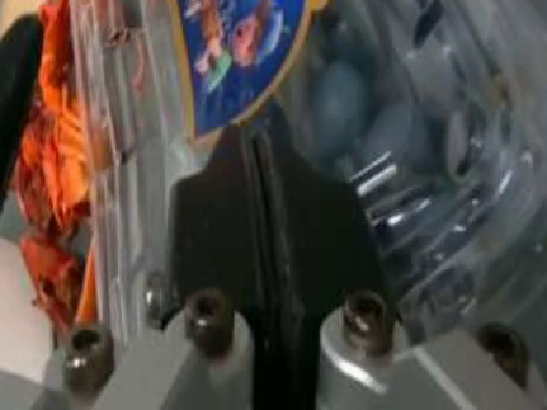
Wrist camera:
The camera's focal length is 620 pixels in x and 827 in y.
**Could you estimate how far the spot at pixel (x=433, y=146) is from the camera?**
It's about 14.2 cm away.

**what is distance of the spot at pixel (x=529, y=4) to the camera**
That's 14.1 cm.

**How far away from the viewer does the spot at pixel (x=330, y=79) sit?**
The depth is 16.1 cm.

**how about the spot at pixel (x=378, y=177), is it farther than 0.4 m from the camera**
No.

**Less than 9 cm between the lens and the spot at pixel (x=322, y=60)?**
No.

